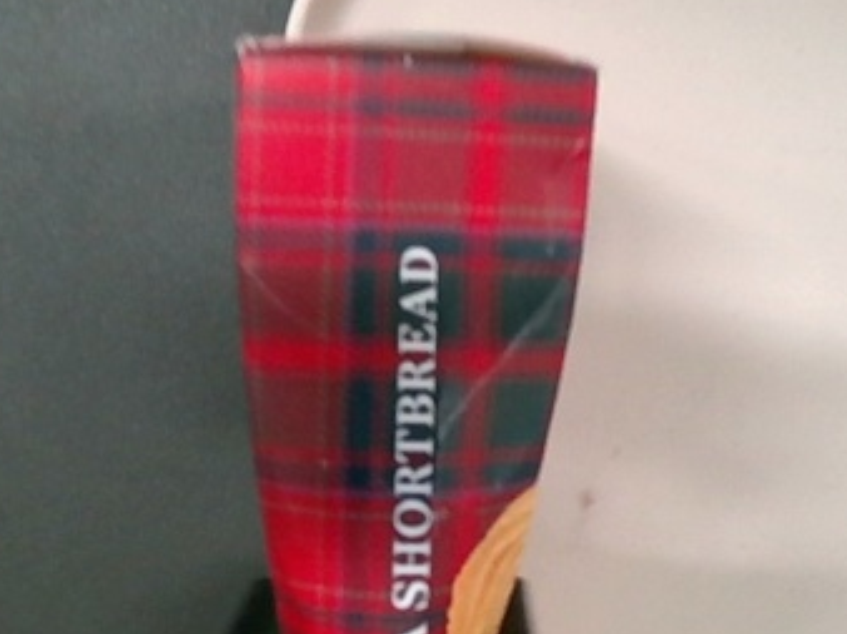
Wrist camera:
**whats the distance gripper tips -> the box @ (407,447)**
About 0.058 metres straight-line.

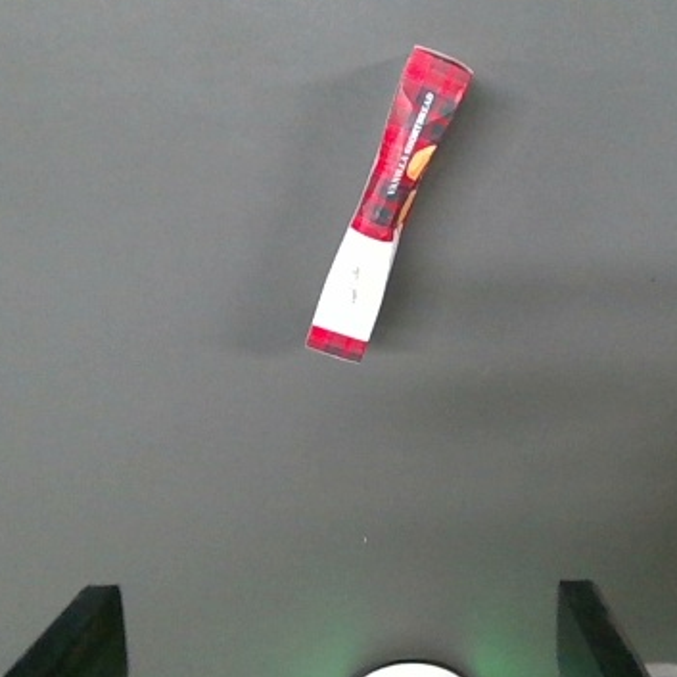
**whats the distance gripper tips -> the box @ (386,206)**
About 0.409 metres straight-line.

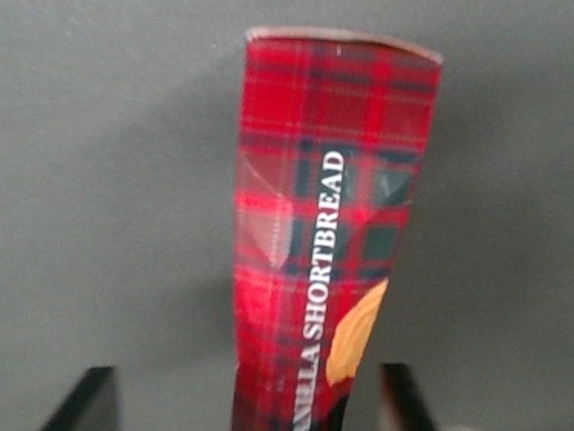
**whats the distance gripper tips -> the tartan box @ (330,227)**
About 0.062 metres straight-line.

